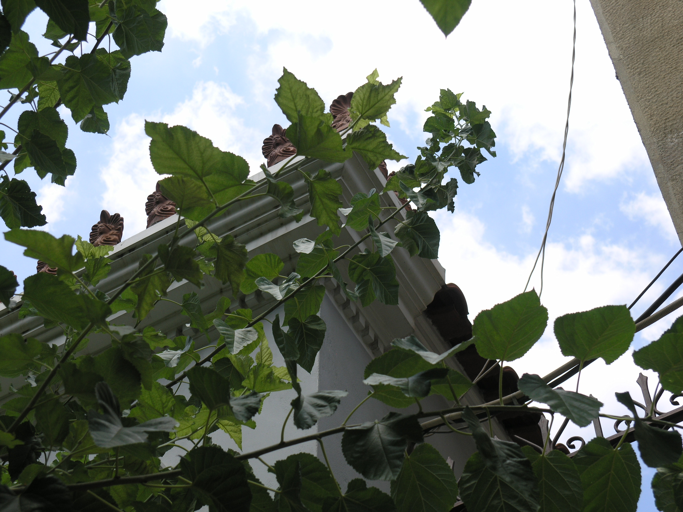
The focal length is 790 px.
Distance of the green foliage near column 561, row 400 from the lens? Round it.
Measured from the camera, the green foliage near column 561, row 400 is 40 in away.
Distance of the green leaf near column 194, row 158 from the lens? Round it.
Measured from the camera, the green leaf near column 194, row 158 is 47 in away.
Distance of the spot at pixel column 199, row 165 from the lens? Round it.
Measured from the camera, the spot at pixel column 199, row 165 is 47 in away.
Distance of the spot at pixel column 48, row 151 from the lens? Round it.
Measured from the camera, the spot at pixel column 48, row 151 is 69 in away.
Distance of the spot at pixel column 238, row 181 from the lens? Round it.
Measured from the camera, the spot at pixel column 238, row 181 is 49 in away.
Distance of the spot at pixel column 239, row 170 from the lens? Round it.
Measured from the camera, the spot at pixel column 239, row 170 is 49 in away.
